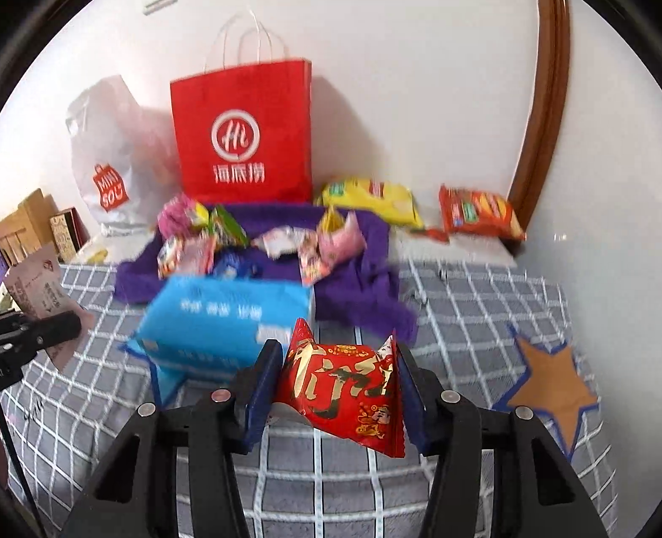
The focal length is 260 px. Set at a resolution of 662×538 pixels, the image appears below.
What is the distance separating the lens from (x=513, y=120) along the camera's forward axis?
0.381 metres

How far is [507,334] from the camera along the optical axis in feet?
0.834

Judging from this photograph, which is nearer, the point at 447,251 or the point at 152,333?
the point at 152,333

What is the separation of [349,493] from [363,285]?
213 mm

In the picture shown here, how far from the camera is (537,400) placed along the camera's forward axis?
180mm

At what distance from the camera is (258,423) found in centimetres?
7.2

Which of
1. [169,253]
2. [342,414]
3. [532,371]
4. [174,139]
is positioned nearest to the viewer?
[342,414]

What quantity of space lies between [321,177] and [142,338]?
43.0 centimetres

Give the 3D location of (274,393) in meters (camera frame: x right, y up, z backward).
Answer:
(-0.023, -0.049, -0.094)

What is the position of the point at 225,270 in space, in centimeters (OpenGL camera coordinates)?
(-12.5, -0.1, -29.1)

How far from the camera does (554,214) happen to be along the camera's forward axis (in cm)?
37.6

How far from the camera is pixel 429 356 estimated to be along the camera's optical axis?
0.234 metres

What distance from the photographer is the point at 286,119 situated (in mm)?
328

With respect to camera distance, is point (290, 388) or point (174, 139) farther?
point (174, 139)

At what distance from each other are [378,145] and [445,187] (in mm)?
164

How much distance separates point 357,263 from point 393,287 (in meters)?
0.072

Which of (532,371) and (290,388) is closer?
(290,388)

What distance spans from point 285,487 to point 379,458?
0.076m

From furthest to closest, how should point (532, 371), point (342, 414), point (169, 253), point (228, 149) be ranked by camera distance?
point (228, 149)
point (169, 253)
point (532, 371)
point (342, 414)

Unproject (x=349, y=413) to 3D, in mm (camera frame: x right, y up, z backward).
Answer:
(7, -53, -85)

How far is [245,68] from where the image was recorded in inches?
10.81

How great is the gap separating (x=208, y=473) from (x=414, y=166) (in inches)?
21.39

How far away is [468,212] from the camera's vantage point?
1.426ft
